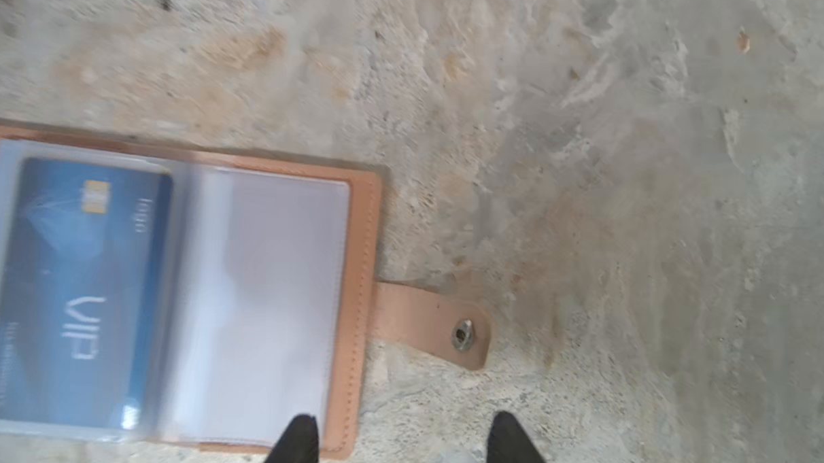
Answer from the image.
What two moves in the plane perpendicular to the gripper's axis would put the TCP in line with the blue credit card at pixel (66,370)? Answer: 11.5 cm to the left, then 4.2 cm down
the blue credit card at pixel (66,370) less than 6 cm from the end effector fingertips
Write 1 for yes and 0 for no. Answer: 0
